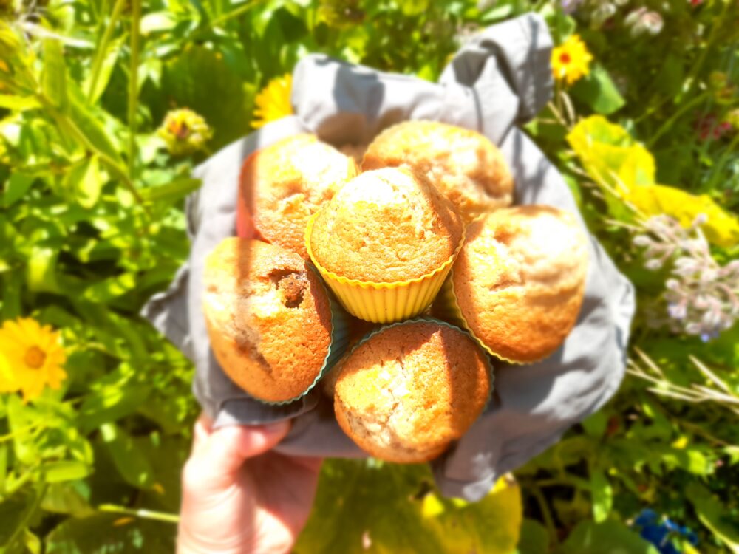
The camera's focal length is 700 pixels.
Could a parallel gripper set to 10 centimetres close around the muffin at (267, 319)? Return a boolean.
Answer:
True
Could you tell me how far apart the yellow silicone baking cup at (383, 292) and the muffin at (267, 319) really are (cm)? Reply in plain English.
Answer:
The distance from the yellow silicone baking cup at (383, 292) to the muffin at (267, 319) is 4.8 centimetres.
